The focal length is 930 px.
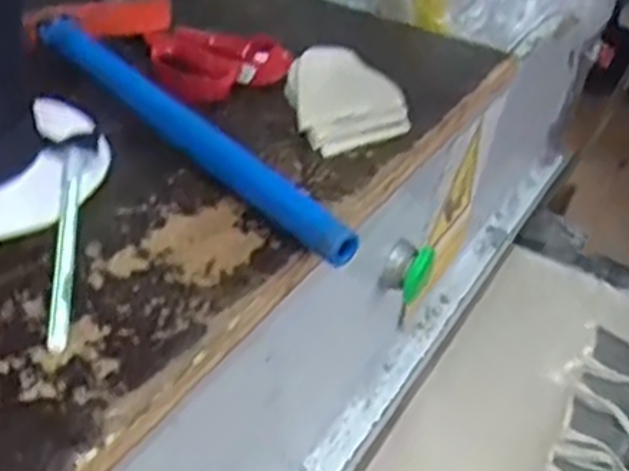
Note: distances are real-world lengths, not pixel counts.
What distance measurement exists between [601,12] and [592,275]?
0.924 ft

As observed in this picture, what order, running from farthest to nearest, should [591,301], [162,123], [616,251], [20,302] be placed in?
[616,251] → [591,301] → [162,123] → [20,302]

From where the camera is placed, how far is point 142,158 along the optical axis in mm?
493

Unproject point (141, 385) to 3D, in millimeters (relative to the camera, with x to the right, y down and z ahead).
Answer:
(-65, 56, 346)

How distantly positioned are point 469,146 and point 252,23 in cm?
18.3

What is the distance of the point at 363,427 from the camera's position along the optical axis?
652mm

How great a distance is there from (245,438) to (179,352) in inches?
9.10

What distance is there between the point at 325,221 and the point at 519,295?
0.640 meters

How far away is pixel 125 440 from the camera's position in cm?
33.0

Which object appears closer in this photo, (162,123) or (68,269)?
(68,269)

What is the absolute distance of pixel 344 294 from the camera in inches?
25.04

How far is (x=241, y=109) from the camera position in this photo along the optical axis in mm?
547

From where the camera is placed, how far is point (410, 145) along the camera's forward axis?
536 mm

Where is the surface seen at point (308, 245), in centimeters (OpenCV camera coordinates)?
(-0.3, 0.5, 42.8)

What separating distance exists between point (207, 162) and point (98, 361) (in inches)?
5.83

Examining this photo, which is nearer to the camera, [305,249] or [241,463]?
[305,249]

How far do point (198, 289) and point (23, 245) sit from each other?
86 millimetres

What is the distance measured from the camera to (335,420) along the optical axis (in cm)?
64.6

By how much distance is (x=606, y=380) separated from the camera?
34.53 inches

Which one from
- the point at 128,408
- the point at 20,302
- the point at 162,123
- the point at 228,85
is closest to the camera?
the point at 128,408

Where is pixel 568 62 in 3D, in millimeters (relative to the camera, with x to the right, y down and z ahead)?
(276, -189, 1014)

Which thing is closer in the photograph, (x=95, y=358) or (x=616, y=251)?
(x=95, y=358)

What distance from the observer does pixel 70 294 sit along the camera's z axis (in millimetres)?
378
